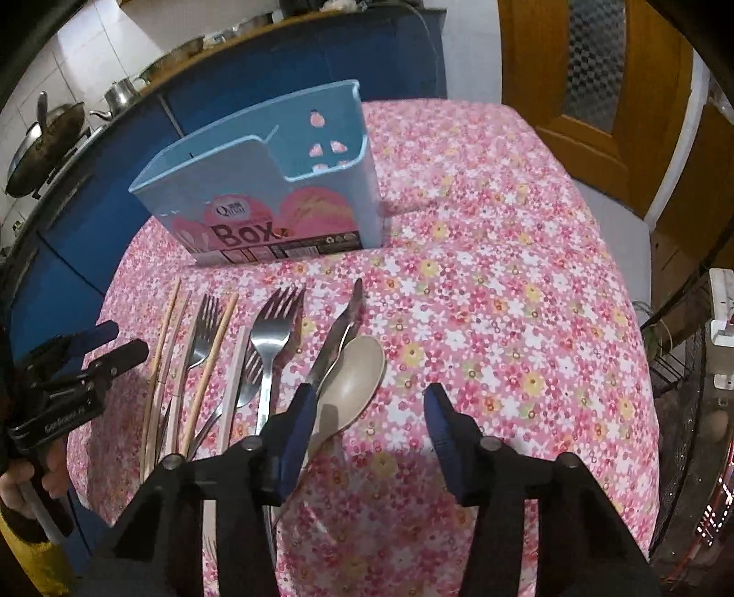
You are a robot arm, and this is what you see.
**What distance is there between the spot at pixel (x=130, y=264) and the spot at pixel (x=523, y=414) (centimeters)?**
45.4 centimeters

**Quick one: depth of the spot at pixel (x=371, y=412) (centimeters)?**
14.5 centimeters

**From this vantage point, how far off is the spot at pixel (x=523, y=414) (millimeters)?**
126 millimeters

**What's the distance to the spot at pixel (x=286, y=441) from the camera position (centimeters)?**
8.3 centimeters

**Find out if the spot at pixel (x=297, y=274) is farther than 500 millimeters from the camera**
No

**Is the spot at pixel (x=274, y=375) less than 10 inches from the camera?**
Yes

